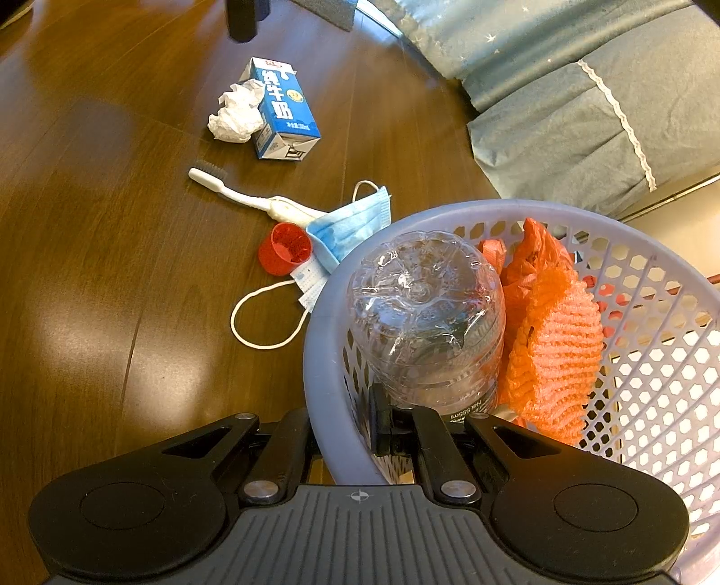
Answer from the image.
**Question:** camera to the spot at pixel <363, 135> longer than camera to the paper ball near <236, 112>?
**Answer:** Yes

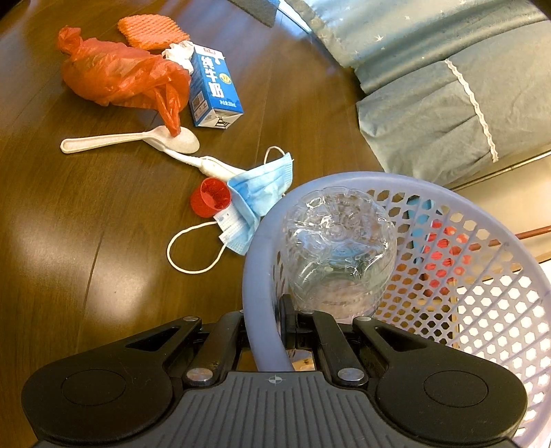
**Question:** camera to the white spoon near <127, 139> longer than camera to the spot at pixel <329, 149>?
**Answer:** No

